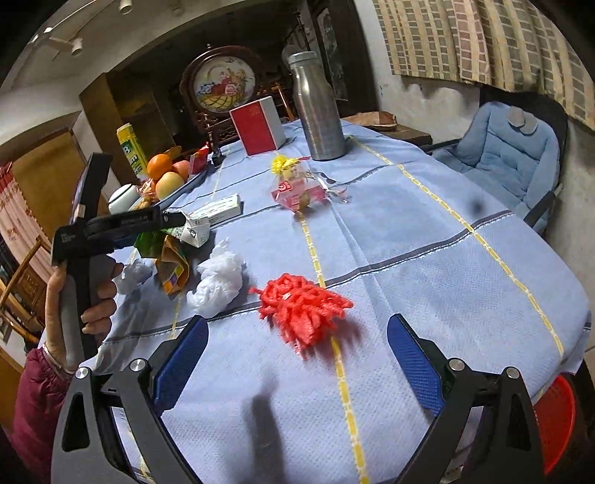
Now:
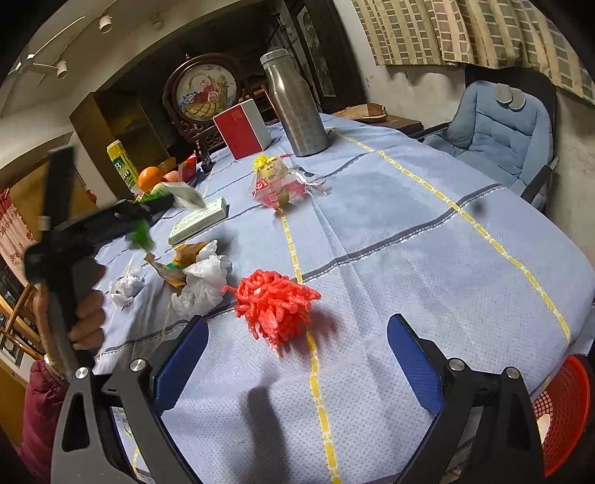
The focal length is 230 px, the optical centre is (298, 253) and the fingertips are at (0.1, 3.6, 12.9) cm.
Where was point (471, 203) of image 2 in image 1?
[484, 226]
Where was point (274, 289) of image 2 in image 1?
[309, 295]
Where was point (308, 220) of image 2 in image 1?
[329, 227]
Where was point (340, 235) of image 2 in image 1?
[362, 245]
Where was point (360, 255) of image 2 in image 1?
[381, 267]
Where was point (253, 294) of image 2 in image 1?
[281, 297]
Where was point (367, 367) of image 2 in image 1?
[392, 375]
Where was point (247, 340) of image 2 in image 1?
[269, 341]
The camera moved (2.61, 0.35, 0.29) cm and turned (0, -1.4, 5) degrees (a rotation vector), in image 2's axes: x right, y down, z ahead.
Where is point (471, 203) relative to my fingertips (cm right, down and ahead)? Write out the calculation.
Same point in image 1: (484, 226)
Lens distortion: too large to triangulate
Depth by eye ≈ 16.3 cm
Right of the camera ≈ 15.9 cm
Down from the camera ≈ -4.6 cm
From the fingertips = (right, down, depth) − fingertips = (15.9, -4.6, 16.3) − (0.1, 3.6, 12.9) = (15.8, -8.2, 3.4) cm
Between the fingers? no
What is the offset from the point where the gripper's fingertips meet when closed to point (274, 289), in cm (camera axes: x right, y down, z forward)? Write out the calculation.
Same point in image 1: (309, 295)
Lens distortion: small
Corrected for the turn = (309, 295) rotated by (0, 1.4, -5) degrees = (318, 294)
Disparity in x = 318 − 274 = 44 px
Pixels from centre = 318 − 298 = 20 px
Depth = (focal length × move right − pixels from centre × move ahead) ÷ disparity = (230 × 2.61 − 20 × 0.29) ÷ 44 = (600.3 − 5.8) ÷ 44 = 594.5 ÷ 44 = 13.5 cm
Right of the camera = (x − centre x) × depth ÷ focal length = (274 − 298) × 13.5 ÷ 230 = -1.4 cm
Down from the camera = (y − centre y) × depth ÷ focal length = (289 − 253) × 13.5 ÷ 230 = 2.1 cm
From the fingertips = (right, down, depth) − fingertips = (-1.4, 2.1, 13.5) − (0.1, 3.6, 12.9) = (-1.5, -1.5, 0.6) cm
Between the fingers? maybe
